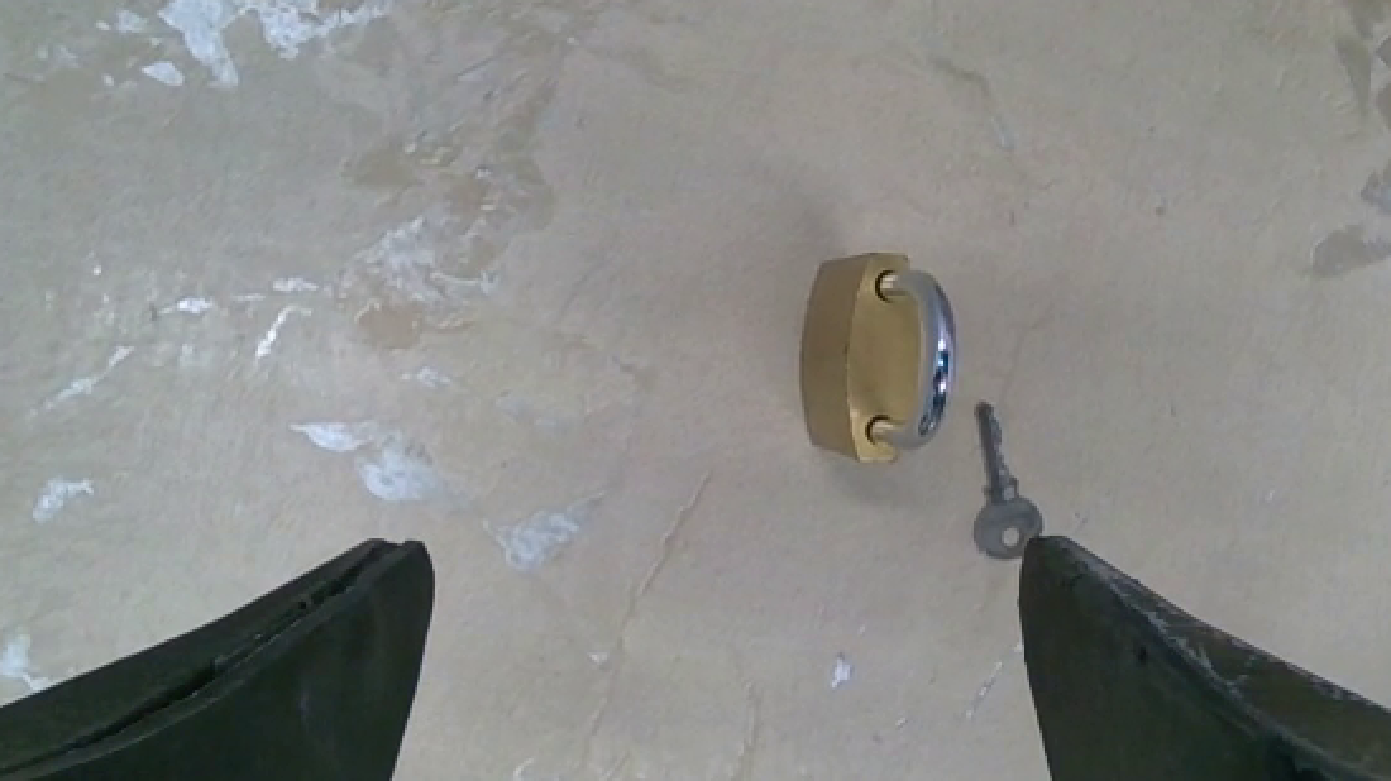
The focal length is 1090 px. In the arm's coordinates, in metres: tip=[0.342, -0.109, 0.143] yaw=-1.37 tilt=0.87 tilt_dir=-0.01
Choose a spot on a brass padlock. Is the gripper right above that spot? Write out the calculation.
Brass padlock: at (876, 352)
Spot straight below the gripper: (615, 485)
Offset right in the picture ≈ 0.053 m
Offset up in the picture ≈ 0.033 m
Picture right, in the arm's axes = (cos(yaw), sin(yaw)) = (cos(-1.37), sin(-1.37)) = (0.199, -0.980)
Picture up, in the arm's axes = (-sin(yaw), cos(yaw)) = (0.980, 0.199)
Move = offset right * picture right + offset up * picture up = 0.053 * (0.199, -0.980) + 0.033 * (0.980, 0.199) = (0.043, -0.045) m
New position = tip + move = (0.342, -0.109) + (0.043, -0.045) = (0.385, -0.154) m
Distance to move = sqrt(0.043^2 + (-0.045)^2) = 0.062 m
Lined up (within 0.02 m)? 0.062 >= 0.02, so no
